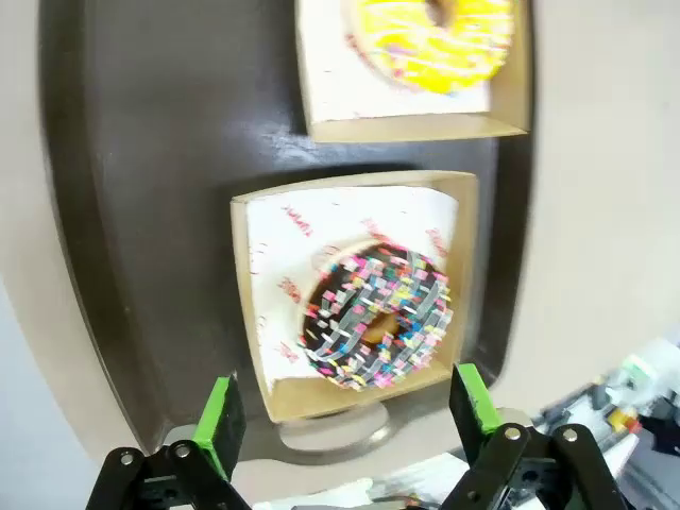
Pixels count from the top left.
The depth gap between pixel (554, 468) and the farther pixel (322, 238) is 5.3 in.
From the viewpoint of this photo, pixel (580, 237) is 12.0 in away.
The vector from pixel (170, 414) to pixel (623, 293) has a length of 18.7 in.
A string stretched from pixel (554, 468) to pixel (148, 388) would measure 9.6 in.
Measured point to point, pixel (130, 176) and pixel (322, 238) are 4.6 in apart.
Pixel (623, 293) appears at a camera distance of 14.3 in.
